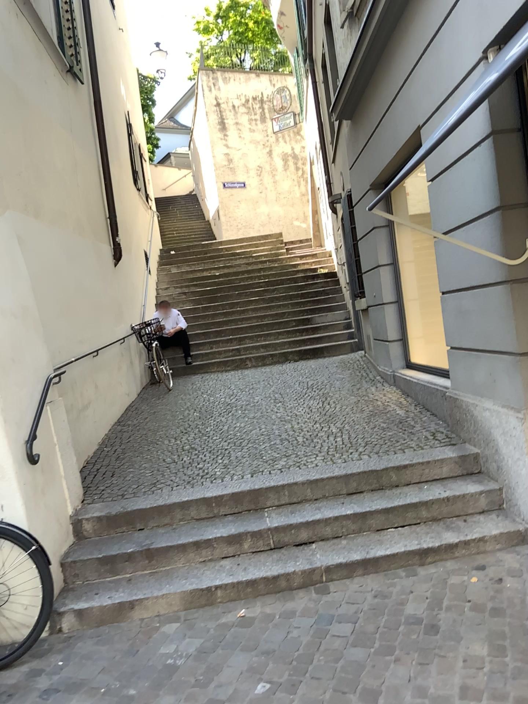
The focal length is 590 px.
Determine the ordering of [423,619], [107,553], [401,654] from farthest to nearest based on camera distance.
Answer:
1. [107,553]
2. [423,619]
3. [401,654]

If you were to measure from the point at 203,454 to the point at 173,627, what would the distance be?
71.3 inches

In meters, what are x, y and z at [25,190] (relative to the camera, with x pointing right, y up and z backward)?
(-1.79, 1.20, -4.38)

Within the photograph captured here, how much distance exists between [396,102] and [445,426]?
8.44 feet

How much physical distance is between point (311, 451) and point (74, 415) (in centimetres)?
182

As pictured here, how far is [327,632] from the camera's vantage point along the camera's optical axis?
2.72 meters

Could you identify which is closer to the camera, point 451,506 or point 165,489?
point 451,506

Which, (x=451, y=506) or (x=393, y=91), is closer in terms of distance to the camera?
(x=451, y=506)

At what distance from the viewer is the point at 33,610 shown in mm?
3109

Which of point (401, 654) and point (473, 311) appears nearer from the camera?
point (401, 654)

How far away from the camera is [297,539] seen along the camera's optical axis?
349 cm

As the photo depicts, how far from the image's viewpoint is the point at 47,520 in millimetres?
3369

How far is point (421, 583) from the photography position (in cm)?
303

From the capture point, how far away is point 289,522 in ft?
11.7

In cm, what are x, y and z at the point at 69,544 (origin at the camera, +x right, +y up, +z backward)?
(-119, -118, -355)

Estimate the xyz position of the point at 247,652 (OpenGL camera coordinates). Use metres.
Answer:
(-0.08, -1.37, -2.67)

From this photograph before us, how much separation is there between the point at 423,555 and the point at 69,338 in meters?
3.16

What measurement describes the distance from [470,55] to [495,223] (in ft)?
2.99

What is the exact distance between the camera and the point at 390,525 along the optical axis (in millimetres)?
3551

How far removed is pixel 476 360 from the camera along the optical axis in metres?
3.76

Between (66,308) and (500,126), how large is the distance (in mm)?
3483

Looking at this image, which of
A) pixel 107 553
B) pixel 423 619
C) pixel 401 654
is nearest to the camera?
pixel 401 654

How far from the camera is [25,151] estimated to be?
14.8 ft
